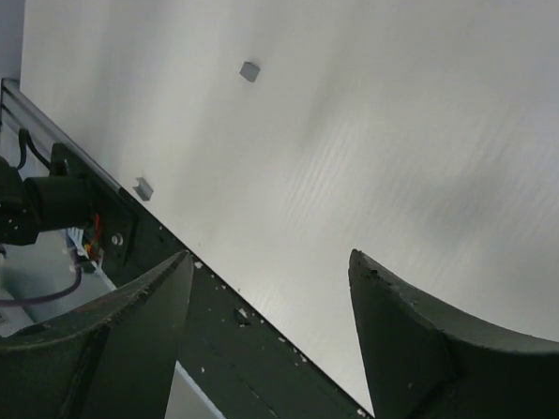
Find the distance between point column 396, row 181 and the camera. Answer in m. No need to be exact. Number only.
0.22
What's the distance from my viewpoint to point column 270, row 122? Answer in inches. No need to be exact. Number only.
11
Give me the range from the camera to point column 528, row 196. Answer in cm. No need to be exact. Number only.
18
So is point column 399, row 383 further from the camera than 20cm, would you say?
No
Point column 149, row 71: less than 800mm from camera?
Yes
